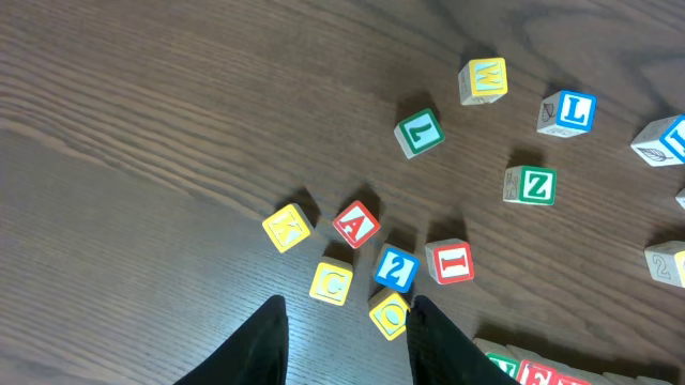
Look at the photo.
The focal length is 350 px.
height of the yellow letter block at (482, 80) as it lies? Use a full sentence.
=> In this pose, the height of the yellow letter block at (482, 80) is 1.2 in.
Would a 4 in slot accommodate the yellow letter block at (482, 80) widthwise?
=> yep
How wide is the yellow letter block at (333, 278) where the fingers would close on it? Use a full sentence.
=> The physical width of the yellow letter block at (333, 278) comes out to 1.1 in.
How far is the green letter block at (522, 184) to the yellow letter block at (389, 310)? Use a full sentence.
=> The Euclidean distance from the green letter block at (522, 184) to the yellow letter block at (389, 310) measures 5.9 in.
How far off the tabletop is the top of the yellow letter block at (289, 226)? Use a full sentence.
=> Measured up from the tabletop, the highest point of the yellow letter block at (289, 226) is at 1.2 in.
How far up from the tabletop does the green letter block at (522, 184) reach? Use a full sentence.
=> As it sits, the green letter block at (522, 184) is 1.2 in tall.
